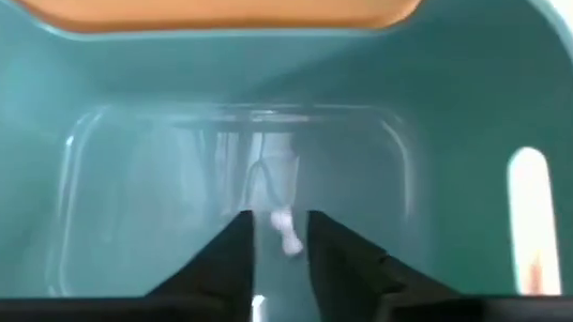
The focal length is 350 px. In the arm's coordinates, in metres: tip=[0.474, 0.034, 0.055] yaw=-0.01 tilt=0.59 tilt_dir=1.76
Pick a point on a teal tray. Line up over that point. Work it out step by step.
Teal tray: pixel (134, 134)
Spot straight below the gripper: (290, 229)
Offset right in the image ≈ -0.082 m
Offset up in the image ≈ 0.050 m
Image right, in the arm's axes = (cos(yaw), sin(yaw)) = (cos(-0.01), sin(-0.01)) = (1.000, -0.010)
Image up, in the arm's axes = (-sin(yaw), cos(yaw)) = (0.010, 1.000)
Move = offset right · image right + offset up · image up = -0.082 · (1.000, -0.010) + 0.050 · (0.010, 1.000) = (-0.082, 0.051) m
Goal = tip + move = (0.474, 0.034) + (-0.082, 0.051) = (0.392, 0.085) m
Length of the move = √((-0.082)² + 0.051²) = 0.097 m
Lined up before moving (within 0.02 m)? 0.097 ≥ 0.02, so no
